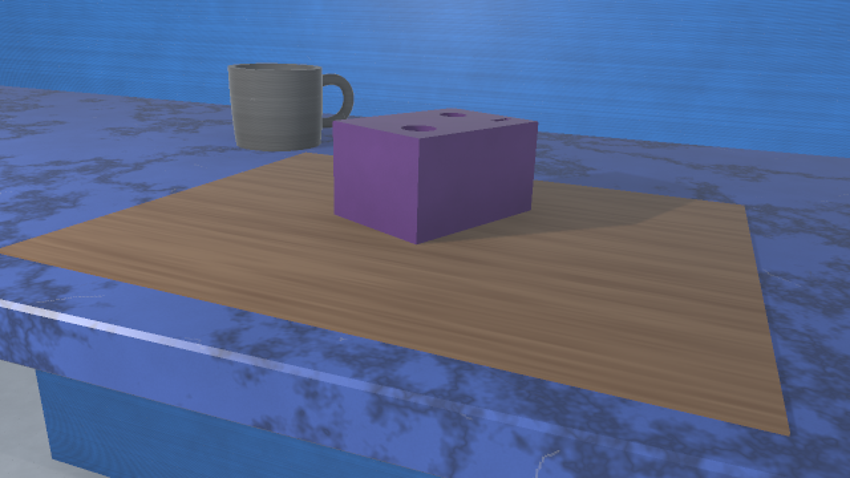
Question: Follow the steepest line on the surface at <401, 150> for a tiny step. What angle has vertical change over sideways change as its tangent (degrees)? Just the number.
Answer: 90

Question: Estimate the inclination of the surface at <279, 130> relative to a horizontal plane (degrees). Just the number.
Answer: 86

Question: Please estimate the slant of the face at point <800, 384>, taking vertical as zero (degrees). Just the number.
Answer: 90

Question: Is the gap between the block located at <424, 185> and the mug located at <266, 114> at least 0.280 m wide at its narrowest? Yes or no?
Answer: no

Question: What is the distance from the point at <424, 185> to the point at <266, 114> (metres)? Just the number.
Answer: 0.258

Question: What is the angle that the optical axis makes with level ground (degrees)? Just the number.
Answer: 19

